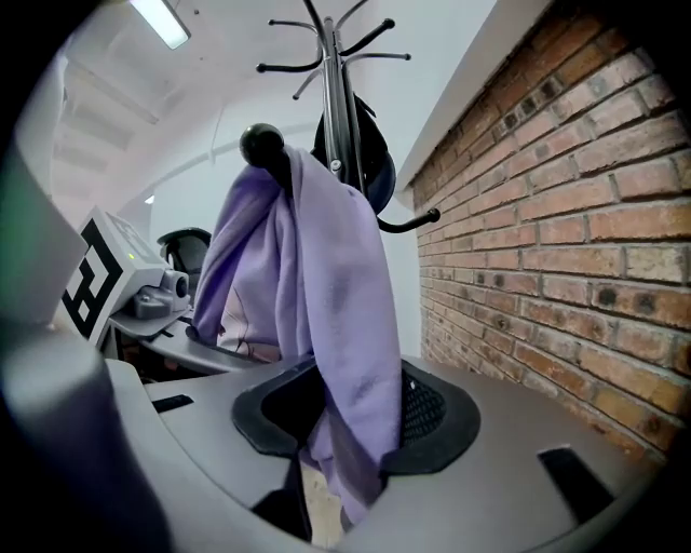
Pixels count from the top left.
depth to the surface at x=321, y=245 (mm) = 88
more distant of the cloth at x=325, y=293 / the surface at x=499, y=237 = surface at x=499, y=237
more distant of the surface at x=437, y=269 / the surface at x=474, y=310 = surface at x=437, y=269
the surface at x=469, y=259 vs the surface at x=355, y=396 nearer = surface at x=355, y=396
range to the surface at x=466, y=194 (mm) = 459
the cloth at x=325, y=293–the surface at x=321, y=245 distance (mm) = 26
